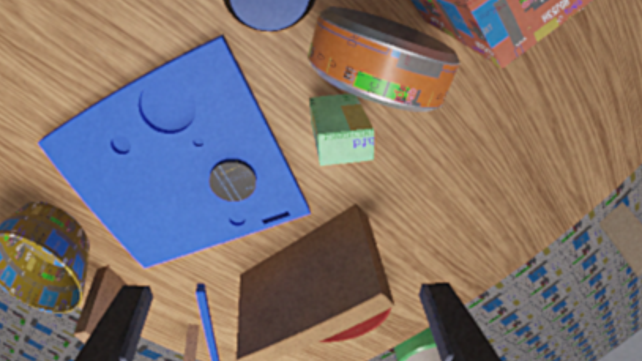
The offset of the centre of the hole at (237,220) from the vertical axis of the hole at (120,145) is 5 inches.
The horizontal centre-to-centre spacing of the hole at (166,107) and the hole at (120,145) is 2 inches.
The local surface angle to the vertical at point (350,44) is 47°.
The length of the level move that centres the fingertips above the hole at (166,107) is 3 inches.
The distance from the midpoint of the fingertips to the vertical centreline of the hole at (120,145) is 5 inches.
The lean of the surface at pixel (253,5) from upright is 90°.
